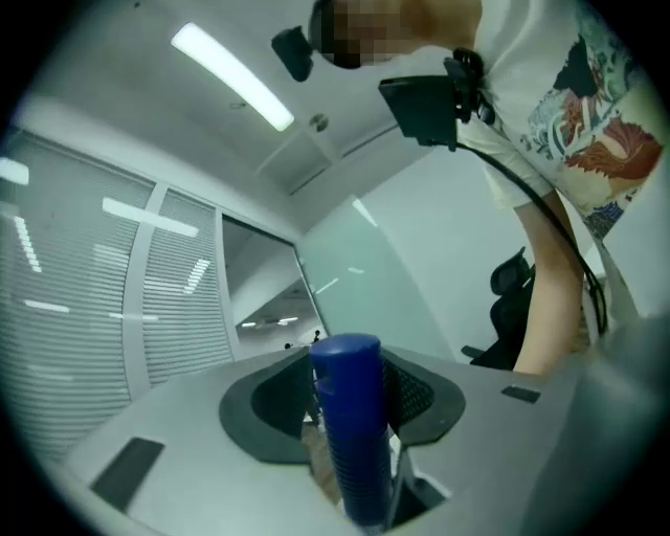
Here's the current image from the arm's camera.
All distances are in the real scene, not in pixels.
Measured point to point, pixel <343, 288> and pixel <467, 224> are 4.8 feet apart.
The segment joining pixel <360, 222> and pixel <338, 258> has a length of 1.5 feet.
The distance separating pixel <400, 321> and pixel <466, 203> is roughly 4.8 feet.
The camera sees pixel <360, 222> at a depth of 5.4 feet.
